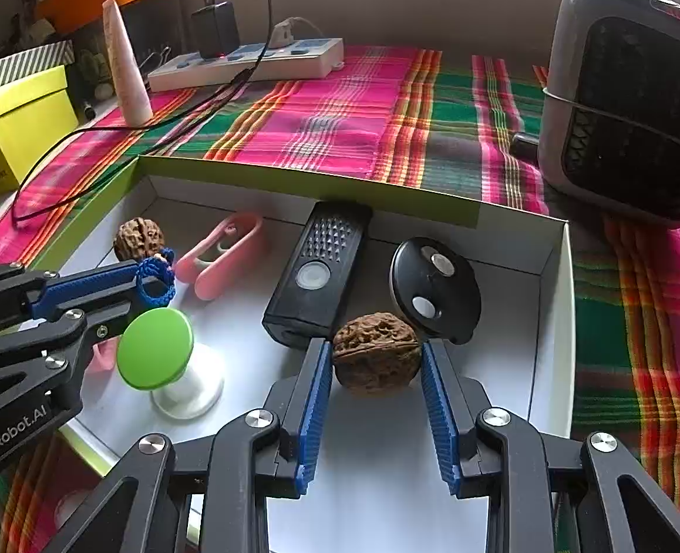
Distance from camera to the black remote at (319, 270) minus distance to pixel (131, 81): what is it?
-145 mm
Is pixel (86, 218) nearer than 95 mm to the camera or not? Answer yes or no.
no
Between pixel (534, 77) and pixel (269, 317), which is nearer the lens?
pixel (269, 317)
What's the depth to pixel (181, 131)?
283 mm
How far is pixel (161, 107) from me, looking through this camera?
347 mm
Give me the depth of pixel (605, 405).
109 mm
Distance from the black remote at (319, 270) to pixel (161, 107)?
346 mm
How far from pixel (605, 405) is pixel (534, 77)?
360 mm
